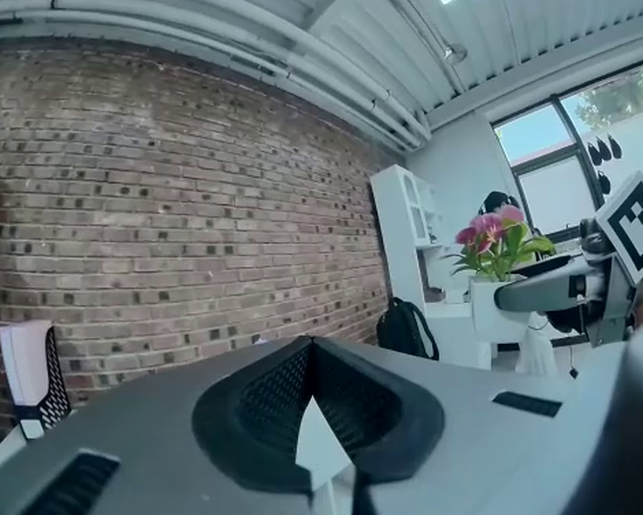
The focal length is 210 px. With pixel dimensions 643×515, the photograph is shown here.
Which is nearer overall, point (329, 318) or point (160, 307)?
point (160, 307)

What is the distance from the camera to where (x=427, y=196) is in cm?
189.6

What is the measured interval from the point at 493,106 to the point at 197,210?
10.428ft

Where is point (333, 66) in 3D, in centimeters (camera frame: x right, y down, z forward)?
(9.8, -146.5, 120.5)

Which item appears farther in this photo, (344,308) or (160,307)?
(344,308)

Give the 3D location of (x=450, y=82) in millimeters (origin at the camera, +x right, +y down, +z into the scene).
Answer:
(1540, -1990, 1682)

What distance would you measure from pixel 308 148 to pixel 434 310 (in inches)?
59.86

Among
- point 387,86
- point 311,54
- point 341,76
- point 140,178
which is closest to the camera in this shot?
point 140,178

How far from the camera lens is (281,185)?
43.91 inches

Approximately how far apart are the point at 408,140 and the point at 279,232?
2052 mm

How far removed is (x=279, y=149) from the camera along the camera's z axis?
1.150m

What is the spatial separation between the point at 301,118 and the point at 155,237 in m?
1.273

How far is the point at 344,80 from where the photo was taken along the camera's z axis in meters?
1.343

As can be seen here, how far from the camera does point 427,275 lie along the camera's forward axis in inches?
82.27

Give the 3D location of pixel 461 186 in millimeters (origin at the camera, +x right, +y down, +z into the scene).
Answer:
(1676, -802, 2095)

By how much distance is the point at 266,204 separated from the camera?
103.5cm

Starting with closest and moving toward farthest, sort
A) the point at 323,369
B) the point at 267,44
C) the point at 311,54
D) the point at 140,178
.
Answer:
the point at 323,369
the point at 140,178
the point at 267,44
the point at 311,54

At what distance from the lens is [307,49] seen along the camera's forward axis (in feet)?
3.381

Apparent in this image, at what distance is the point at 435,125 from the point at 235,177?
102.60 inches

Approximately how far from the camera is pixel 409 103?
6.540 feet

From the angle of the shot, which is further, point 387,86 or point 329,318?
point 387,86

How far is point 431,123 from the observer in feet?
7.164

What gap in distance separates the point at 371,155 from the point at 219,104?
59.05 inches
